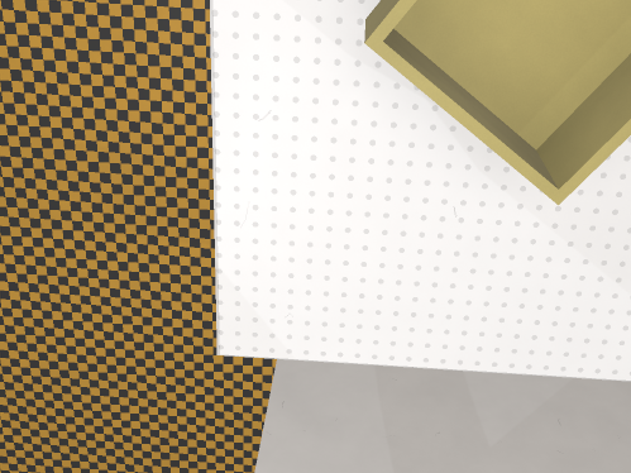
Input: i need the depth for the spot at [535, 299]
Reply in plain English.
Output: About 17 inches.
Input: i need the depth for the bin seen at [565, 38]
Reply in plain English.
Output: It's about 14 inches away.
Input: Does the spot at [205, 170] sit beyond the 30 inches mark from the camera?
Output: yes
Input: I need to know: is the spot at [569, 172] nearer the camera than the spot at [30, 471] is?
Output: yes
